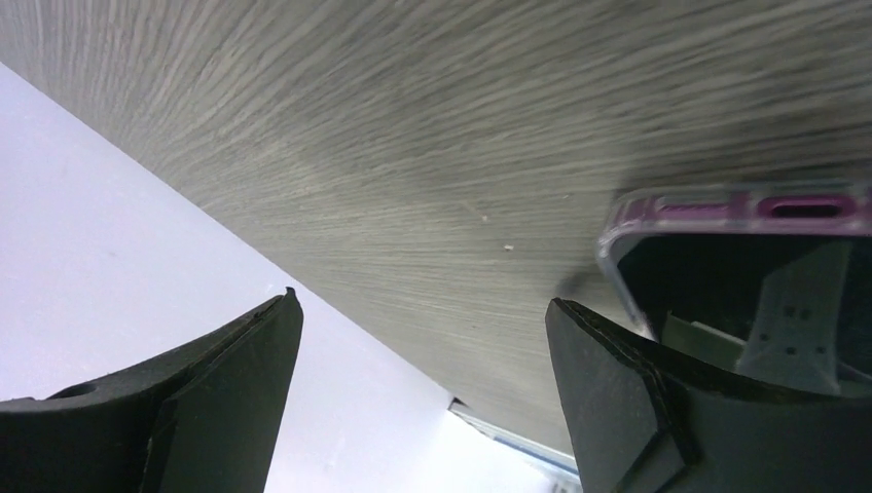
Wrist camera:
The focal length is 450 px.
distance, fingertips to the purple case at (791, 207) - 102 mm
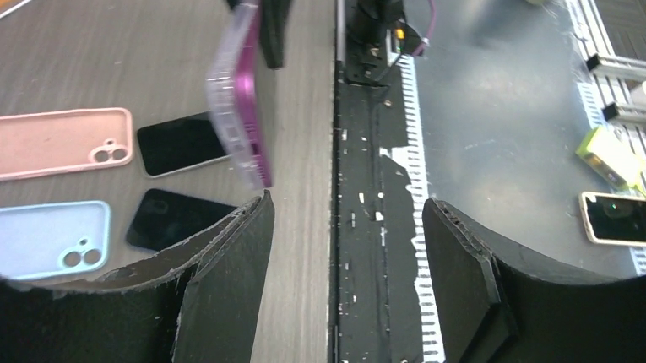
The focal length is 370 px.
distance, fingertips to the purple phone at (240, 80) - 70 mm
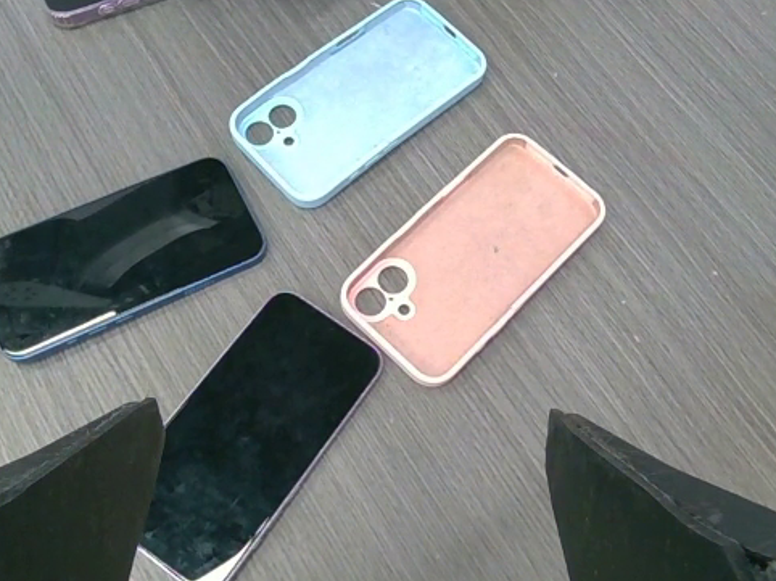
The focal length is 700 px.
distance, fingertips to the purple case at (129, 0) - 392 mm
